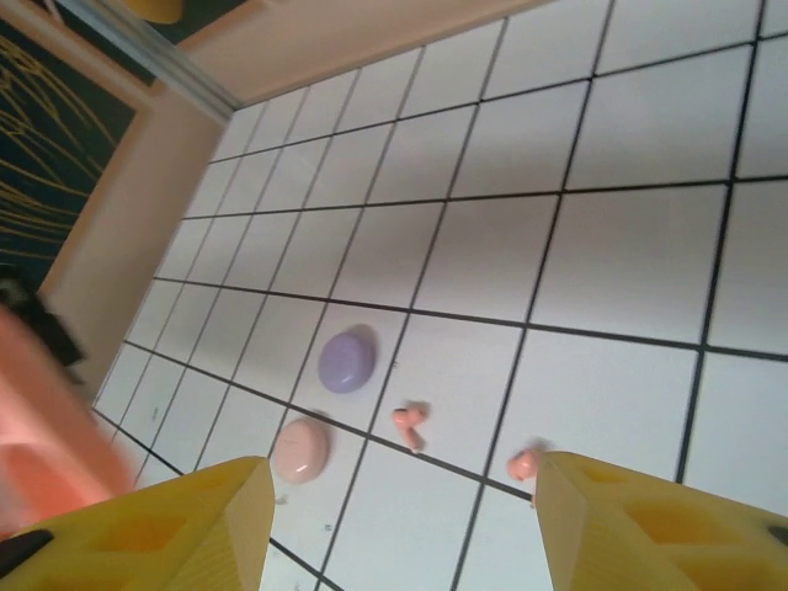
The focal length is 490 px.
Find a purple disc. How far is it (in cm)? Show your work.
Location: (346, 363)
Opposite edges: (324, 384), (366, 342)
Apparent span = √((366 - 324)² + (384 - 342)²) = 59 px
Actual span ≈ 4.7 cm
Distance from the camera = focal length × actual span / apparent span = 490 × 4.7 / 59 = 39.0 cm
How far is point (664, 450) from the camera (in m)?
0.241
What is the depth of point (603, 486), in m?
0.074
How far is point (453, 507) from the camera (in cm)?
29.7
